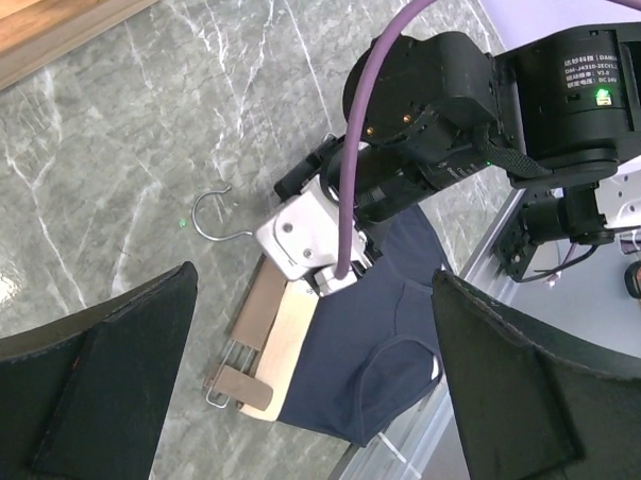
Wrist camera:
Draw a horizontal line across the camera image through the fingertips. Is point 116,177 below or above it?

above

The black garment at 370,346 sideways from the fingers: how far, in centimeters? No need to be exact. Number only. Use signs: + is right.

5

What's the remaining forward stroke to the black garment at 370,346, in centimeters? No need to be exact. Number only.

10

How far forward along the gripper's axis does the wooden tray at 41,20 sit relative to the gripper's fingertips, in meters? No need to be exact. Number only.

0.20

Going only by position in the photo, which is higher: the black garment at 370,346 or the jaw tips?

the jaw tips

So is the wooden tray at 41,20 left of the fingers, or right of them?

left

